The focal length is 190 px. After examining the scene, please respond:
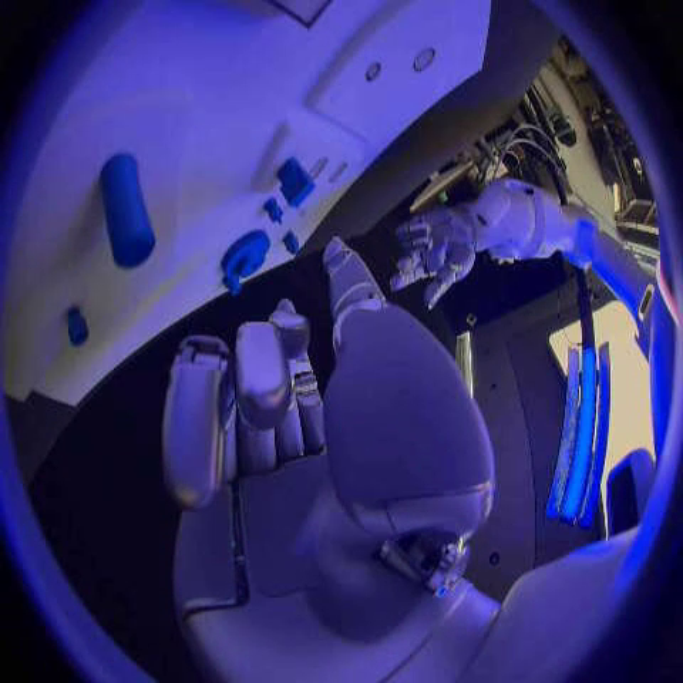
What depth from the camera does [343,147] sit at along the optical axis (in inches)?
5.56

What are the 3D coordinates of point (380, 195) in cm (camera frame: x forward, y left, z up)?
(36.6, -9.5, 25.7)

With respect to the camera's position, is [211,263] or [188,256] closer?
[188,256]

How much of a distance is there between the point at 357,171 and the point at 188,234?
204mm

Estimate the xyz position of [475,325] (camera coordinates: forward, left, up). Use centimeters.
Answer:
(250.0, -216.9, 19.8)

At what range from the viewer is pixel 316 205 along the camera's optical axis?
232 mm

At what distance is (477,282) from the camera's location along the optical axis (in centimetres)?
226.2

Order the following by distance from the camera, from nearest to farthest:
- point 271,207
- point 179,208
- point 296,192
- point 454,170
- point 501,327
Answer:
1. point 179,208
2. point 296,192
3. point 271,207
4. point 454,170
5. point 501,327

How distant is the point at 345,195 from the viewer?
0.260m

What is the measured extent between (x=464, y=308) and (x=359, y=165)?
3053 millimetres

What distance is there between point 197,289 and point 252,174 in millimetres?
132

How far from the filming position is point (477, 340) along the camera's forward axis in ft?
7.635

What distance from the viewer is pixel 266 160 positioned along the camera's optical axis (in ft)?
0.349

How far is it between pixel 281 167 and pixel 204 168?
0.060 meters

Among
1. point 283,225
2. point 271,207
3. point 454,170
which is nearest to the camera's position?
point 271,207

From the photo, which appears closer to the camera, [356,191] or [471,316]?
[356,191]

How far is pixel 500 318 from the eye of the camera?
7.099ft

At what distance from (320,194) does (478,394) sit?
7.898ft

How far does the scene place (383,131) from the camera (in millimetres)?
150

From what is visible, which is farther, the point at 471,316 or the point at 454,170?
the point at 471,316

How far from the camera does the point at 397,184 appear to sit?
359mm

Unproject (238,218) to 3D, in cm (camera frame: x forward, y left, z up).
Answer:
(14.3, 8.9, 8.8)

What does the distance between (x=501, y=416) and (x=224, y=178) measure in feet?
7.690
